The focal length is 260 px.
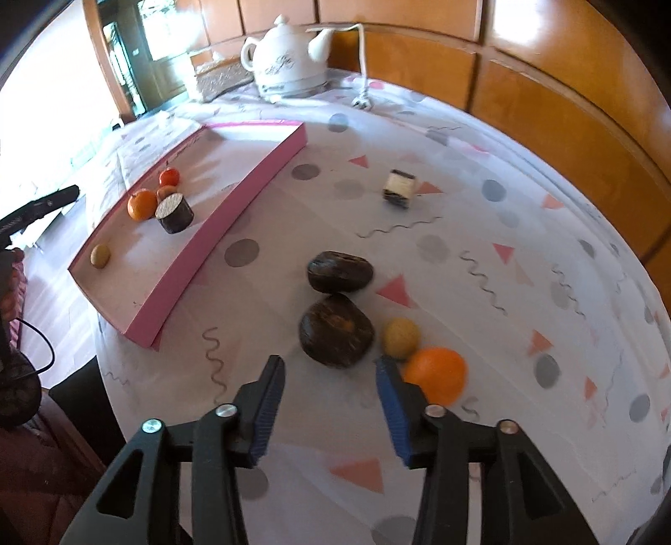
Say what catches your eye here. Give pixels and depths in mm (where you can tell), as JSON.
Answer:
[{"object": "small yellow fruit", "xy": [100, 255]}, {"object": "white ceramic kettle", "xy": [289, 63]}, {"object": "round brown slice", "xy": [174, 215], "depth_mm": 212}, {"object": "pink tray", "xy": [235, 201], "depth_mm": 215}]

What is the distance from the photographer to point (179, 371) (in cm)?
16.4

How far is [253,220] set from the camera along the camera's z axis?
231 mm

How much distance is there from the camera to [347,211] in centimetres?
23.3

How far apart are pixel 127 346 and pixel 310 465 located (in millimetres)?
183

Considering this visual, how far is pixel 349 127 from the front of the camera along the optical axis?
0.300m

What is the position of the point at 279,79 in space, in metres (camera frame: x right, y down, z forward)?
(-0.097, -0.410, 0.363)

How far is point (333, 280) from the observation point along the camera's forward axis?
0.168m

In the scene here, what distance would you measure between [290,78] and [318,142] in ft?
0.765

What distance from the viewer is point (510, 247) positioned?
21.1 cm

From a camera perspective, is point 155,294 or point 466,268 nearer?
point 155,294

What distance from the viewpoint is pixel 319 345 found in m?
0.149

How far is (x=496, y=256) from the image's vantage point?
8.13 inches

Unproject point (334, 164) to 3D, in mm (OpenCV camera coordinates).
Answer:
(5, -146, 270)

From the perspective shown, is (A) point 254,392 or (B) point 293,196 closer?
(A) point 254,392

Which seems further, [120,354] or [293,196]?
[293,196]

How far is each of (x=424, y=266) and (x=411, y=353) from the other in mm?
82

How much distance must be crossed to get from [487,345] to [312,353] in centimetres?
13.2
